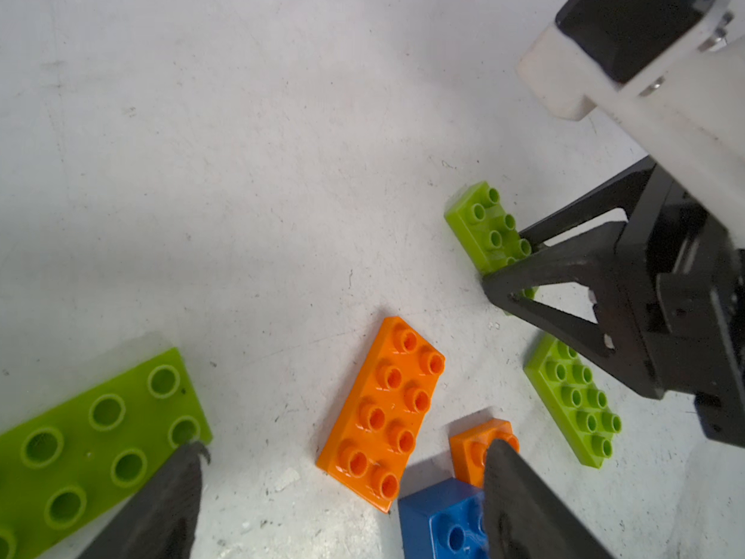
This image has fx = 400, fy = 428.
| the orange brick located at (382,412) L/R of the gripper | Right |
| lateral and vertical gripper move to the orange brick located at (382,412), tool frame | Right: 2.3 centimetres / down: 4.1 centimetres |
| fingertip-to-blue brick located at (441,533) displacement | Right: 4.4 centimetres / down: 7.3 centimetres / forward: 2.2 centimetres |
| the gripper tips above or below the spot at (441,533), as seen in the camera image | Above |
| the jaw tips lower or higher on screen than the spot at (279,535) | Higher |
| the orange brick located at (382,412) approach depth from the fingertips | 4.6 centimetres |
